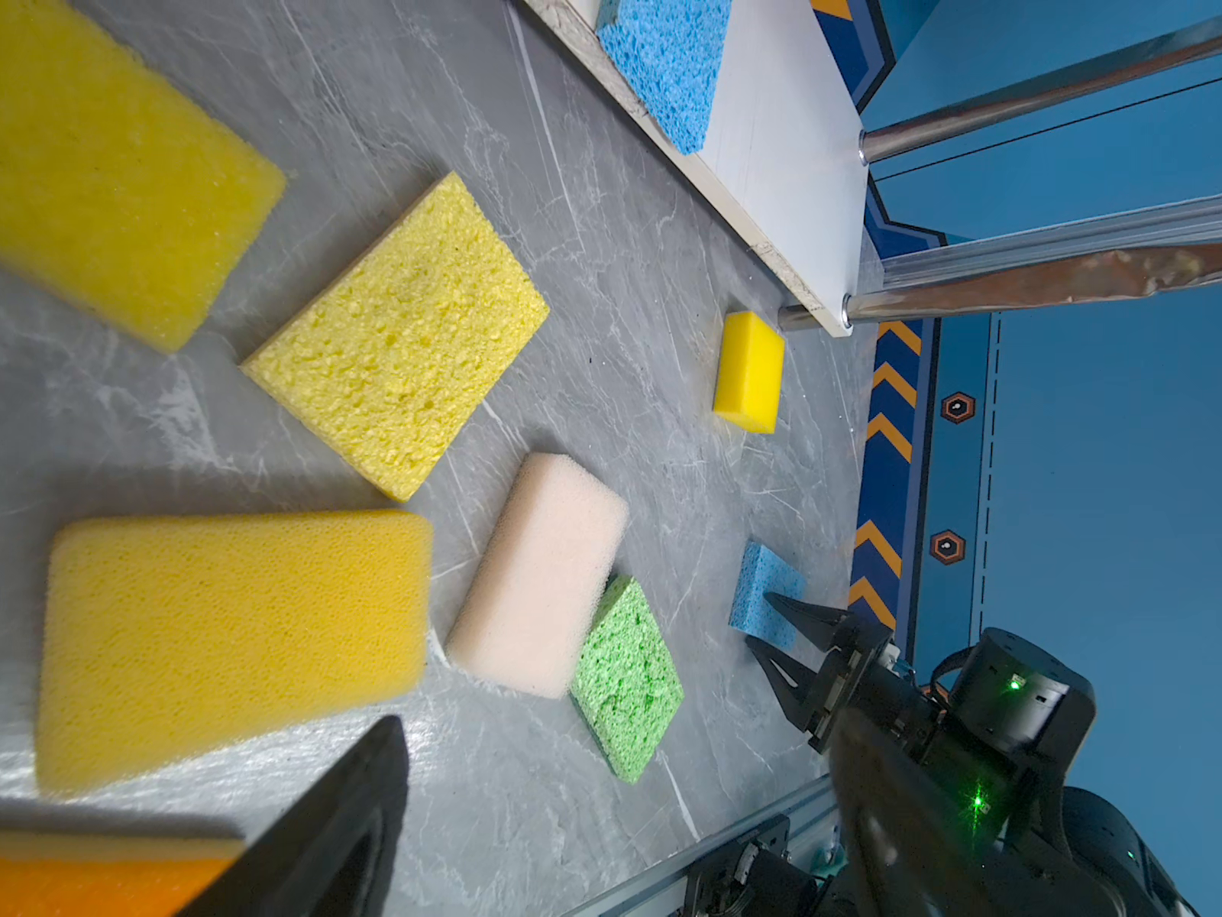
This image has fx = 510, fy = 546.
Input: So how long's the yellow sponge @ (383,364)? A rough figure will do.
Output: 120mm
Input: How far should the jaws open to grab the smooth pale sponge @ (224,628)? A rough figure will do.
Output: 70mm
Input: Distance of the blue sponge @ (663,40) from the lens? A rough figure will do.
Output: 245mm
